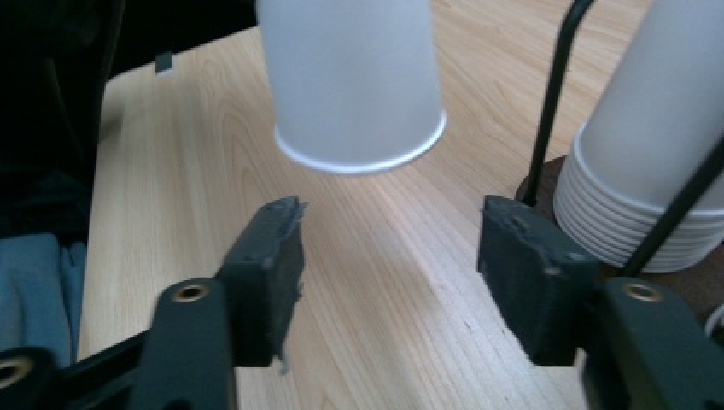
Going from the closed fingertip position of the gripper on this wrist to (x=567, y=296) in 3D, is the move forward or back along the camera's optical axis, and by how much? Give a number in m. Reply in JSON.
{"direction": "back", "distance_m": 0.040}

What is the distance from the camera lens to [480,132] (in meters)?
0.28

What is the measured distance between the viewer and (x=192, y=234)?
262 millimetres

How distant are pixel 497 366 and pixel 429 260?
0.219ft

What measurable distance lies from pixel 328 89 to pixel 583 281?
9.4 centimetres

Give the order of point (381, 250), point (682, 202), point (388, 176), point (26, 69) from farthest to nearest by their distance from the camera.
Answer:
point (26, 69) → point (388, 176) → point (381, 250) → point (682, 202)

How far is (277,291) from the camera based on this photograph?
0.257 feet

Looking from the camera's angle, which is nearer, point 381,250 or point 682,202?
point 682,202

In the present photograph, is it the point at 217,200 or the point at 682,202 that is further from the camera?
the point at 217,200

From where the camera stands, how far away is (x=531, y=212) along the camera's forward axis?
0.305 ft

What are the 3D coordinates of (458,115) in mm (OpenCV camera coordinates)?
(80, -73, 299)

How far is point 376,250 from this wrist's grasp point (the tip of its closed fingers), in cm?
11.9

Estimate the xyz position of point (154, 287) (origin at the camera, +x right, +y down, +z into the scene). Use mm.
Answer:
(-133, 53, 238)

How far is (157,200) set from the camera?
0.29m

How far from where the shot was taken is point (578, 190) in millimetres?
180

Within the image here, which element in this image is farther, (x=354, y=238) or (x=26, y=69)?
(x=26, y=69)

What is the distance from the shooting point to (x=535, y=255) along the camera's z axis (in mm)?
76

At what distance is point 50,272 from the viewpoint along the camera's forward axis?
9.79 inches

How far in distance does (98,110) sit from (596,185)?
42.2 cm

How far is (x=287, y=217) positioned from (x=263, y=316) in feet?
0.09

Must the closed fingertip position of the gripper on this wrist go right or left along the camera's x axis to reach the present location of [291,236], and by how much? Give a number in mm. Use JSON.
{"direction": "left", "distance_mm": 25}

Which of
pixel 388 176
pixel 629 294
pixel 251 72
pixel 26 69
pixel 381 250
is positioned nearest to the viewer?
pixel 629 294

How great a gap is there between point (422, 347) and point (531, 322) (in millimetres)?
120

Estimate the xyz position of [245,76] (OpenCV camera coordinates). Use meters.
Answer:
(-0.123, -0.139, 0.395)

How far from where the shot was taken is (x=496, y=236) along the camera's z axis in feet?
0.30

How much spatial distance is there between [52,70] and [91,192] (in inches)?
4.37

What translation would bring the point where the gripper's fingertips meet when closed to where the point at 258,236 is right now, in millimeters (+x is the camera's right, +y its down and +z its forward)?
(-32, -1, -28)
